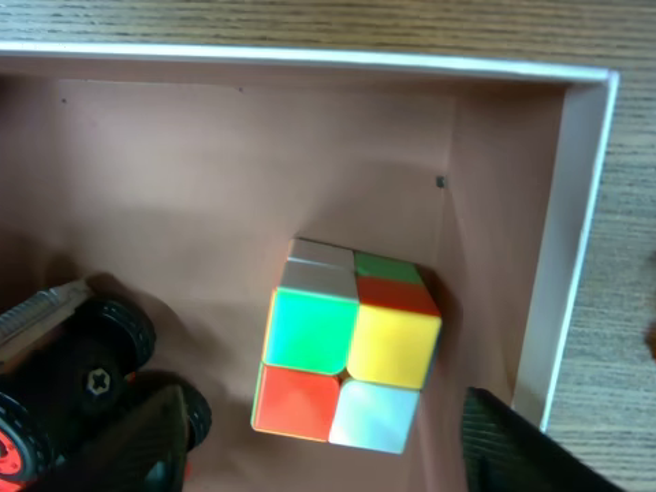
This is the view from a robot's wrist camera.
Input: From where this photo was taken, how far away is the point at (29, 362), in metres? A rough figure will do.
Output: 0.14 metres
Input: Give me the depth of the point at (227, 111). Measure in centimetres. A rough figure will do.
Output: 16 centimetres
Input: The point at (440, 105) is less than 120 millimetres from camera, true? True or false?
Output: false
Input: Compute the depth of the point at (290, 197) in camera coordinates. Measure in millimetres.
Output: 169 millimetres
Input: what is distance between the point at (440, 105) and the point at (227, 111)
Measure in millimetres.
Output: 77 millimetres
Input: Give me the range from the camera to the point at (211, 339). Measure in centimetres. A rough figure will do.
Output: 19 centimetres
